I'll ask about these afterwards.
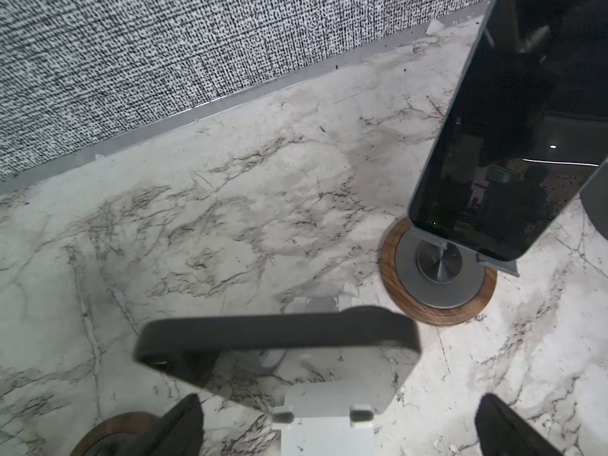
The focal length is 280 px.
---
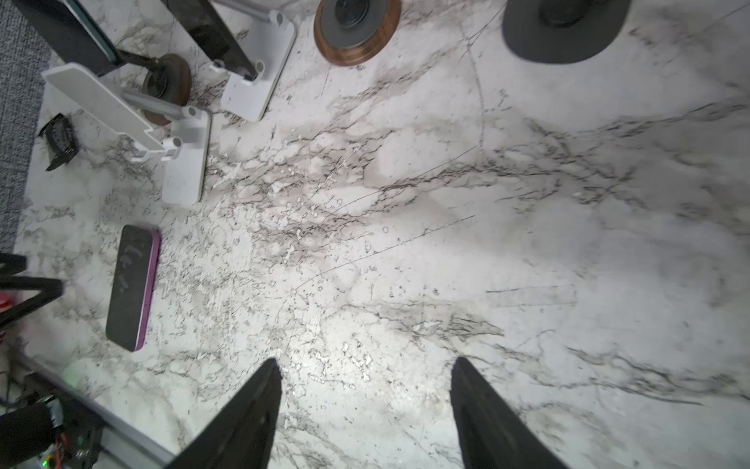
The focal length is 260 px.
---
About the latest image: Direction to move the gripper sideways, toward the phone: left.
